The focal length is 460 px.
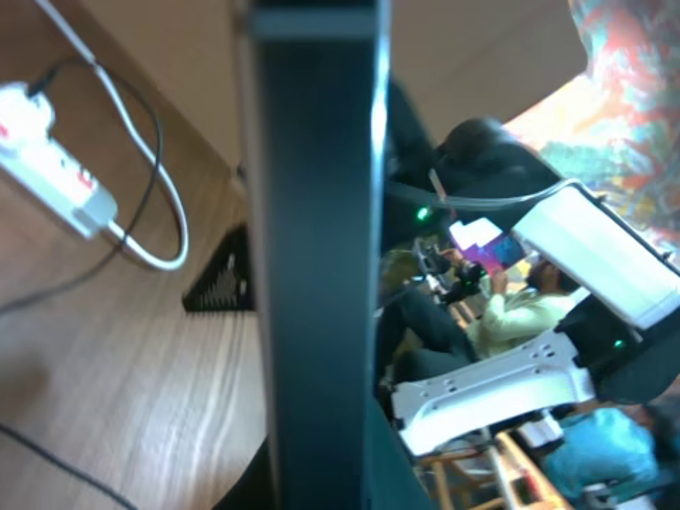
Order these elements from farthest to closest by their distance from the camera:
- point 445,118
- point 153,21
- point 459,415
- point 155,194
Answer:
point 445,118 > point 153,21 > point 155,194 > point 459,415

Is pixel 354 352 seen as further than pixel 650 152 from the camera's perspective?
No

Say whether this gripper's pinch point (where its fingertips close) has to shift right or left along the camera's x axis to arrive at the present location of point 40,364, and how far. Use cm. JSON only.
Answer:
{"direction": "left", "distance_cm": 23.6}

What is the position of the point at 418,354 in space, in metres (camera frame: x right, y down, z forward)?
(0.277, 0.351, 1.616)

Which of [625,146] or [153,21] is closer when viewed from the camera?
[153,21]

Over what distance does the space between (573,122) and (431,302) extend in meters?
1.161

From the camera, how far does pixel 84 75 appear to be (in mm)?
620

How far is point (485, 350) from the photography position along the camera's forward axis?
1.740 metres

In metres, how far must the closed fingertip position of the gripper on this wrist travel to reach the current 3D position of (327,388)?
0.045

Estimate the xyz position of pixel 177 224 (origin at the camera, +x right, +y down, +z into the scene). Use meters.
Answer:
(-0.222, -0.042, 0.627)

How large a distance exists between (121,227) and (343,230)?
541 mm

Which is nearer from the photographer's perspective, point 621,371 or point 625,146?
point 621,371

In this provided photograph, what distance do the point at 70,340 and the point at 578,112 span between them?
2.415m

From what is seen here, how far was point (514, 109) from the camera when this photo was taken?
83.2cm

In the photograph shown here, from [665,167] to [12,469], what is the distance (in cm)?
283.4

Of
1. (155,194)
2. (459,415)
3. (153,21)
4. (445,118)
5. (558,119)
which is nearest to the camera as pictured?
(459,415)

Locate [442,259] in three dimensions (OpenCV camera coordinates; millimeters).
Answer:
(529, 26, 2370)

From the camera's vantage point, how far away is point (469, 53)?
77.6cm

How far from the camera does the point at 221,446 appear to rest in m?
0.483

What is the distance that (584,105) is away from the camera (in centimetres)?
220.1

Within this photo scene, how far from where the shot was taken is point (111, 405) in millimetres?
395

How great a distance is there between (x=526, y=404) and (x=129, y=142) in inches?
23.17

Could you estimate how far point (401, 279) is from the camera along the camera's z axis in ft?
7.983

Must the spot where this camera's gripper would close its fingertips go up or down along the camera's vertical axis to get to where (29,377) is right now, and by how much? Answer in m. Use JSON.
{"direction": "down", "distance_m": 0.060}

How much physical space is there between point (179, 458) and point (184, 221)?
1.061ft

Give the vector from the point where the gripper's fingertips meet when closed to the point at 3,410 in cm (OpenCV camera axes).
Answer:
(-23.6, 7.5, 22.4)

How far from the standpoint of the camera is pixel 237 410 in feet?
1.762
